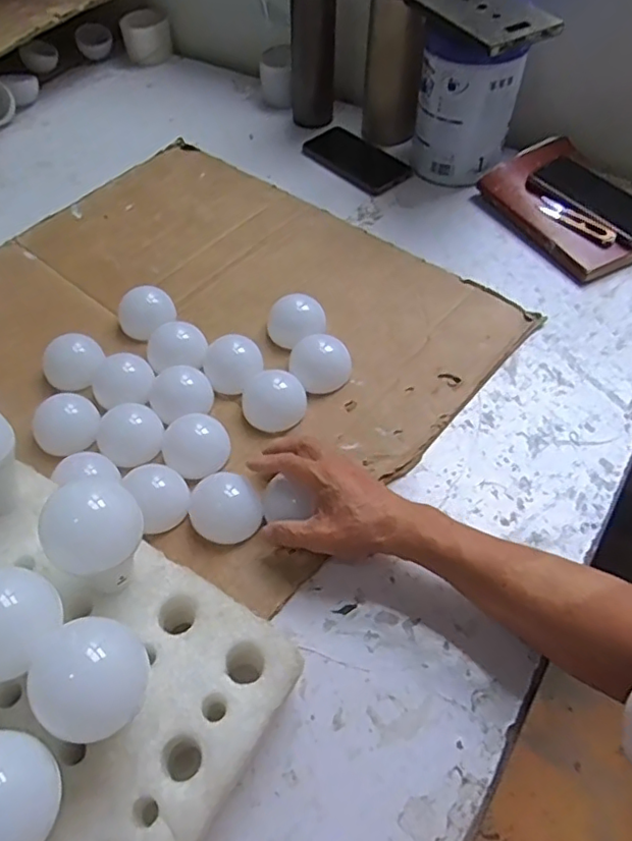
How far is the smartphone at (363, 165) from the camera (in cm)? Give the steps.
Edge pixels: (315, 136), (398, 185)
Real span across the view ≈ 13.9 cm
Span in the image = √((398 - 315)² + (185 - 136)²) = 96 px
Focal length ≈ 600 px
Distance from the camera = focal length · real span / span in the image = 600 · 13.9 / 96 = 86.9 cm
